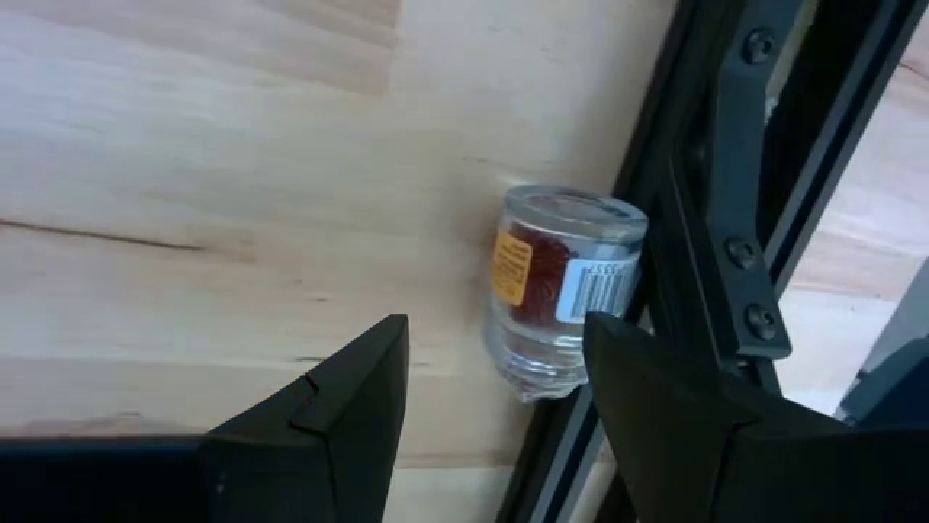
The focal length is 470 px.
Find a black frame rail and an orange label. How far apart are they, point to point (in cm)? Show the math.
Black frame rail: pixel (713, 218), depth ≈ 13.2 cm
Orange label: pixel (511, 269), depth ≈ 13.9 cm
Offset across the image ≈ 5.8 cm
Depth offset = 13.9 - 13.2 = 0.7 cm
Straight-line distance = √(offset across the image² + depth offset²) = √(5.8² + 0.7²) = 5.8 cm
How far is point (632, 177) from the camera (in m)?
0.156
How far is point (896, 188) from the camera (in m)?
0.196
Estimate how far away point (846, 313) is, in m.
0.225
